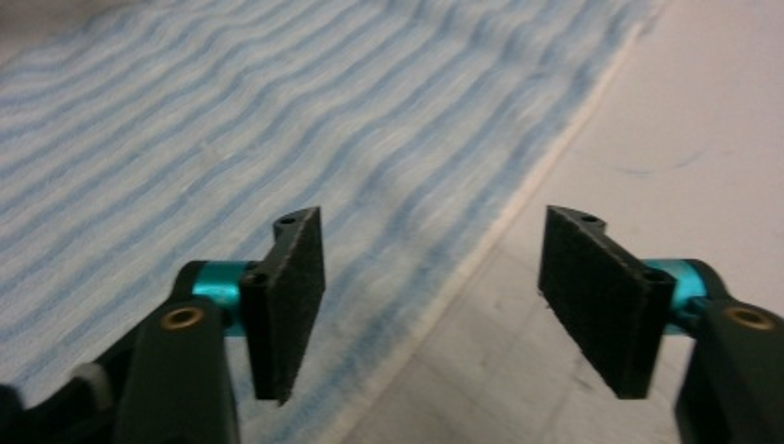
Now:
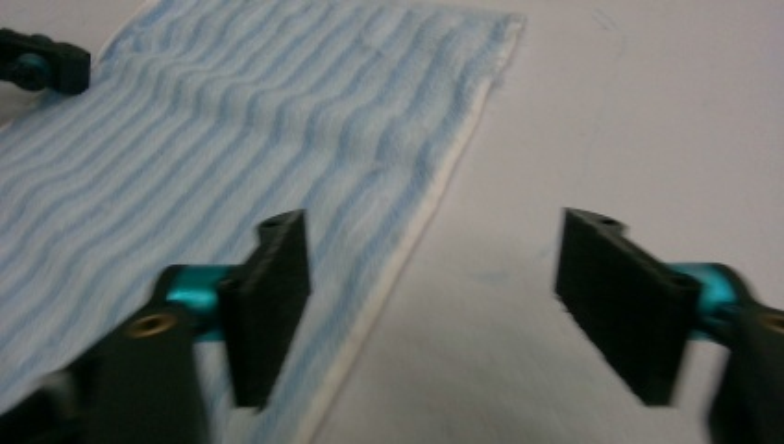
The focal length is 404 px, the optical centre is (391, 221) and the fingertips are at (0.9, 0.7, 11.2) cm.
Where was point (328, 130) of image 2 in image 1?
[496, 36]
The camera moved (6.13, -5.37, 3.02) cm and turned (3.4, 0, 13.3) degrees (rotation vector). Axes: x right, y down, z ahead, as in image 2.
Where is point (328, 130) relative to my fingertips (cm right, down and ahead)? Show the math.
Same point in image 1: (496, 36)
Lens distortion: small
With the camera's turn undone = (496, 36) rotated by (-3.4, 0, -13.3) degrees = (452, 46)
Shift in x = 452 - 328 = 124 px
Pixels from centre = 452 - 391 = 61 px
Depth = (focal length * move right - pixels from centre * move ahead) / shift = (404 * 6.13 - 61 * 3.02) / 124 = (2476.52 - 184.22) / 124 = 2292.3 / 124 = 18.5 cm
Right of the camera = (x - centre x) * depth / focal length = (328 - 391) * 18.5 / 404 = -2.9 cm
Down from the camera = (y - centre y) * depth / focal length = (130 - 221) * 18.5 / 404 = -4.2 cm
From the fingertips = (right, down, depth) - fingertips = (-2.9, -4.2, 18.5) - (0.9, 0.7, 11.2) = (-3.8, -4.9, 7.3) cm
Would the fingertips close on that exact spot? no
